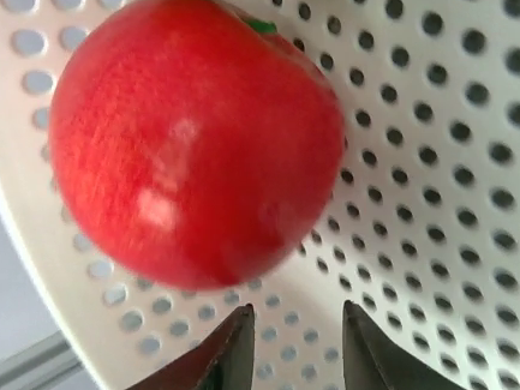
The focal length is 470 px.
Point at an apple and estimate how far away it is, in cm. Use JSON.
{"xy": [196, 130], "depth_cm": 11.1}
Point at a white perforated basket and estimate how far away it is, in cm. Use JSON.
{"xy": [501, 223], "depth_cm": 12.6}
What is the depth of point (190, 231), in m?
0.12
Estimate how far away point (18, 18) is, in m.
0.13
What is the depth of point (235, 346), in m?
0.11
